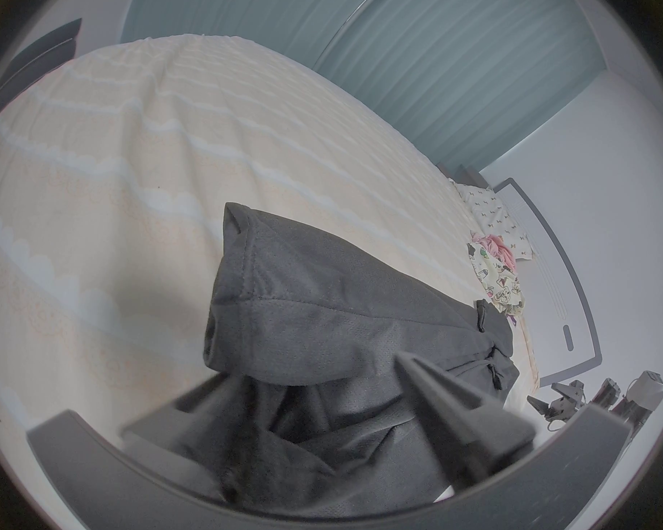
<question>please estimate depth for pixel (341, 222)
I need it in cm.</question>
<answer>18.9 cm</answer>
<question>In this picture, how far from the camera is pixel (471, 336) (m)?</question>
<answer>0.226 m</answer>
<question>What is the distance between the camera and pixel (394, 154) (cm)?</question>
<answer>49.7 cm</answer>
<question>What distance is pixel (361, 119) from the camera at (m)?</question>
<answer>0.521 m</answer>
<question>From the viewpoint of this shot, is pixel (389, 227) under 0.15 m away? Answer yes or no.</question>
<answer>No</answer>
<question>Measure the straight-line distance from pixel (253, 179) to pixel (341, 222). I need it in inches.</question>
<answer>3.7 in</answer>
